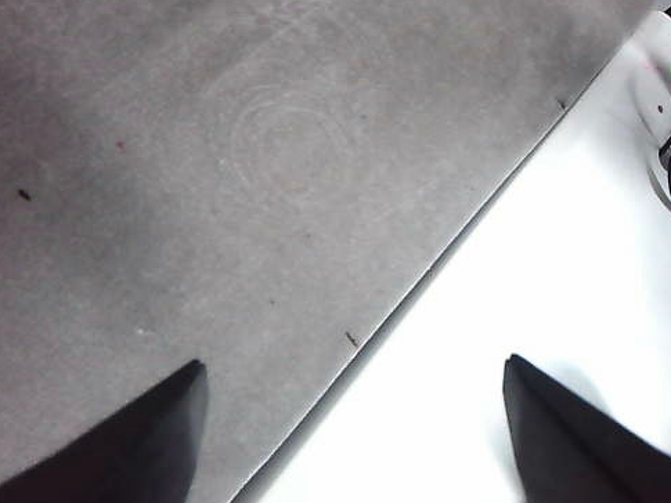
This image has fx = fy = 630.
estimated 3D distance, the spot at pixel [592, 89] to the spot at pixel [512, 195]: 11.4 centimeters
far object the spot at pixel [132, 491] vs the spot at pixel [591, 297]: the spot at pixel [591, 297]
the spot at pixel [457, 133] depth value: 36.3 centimeters
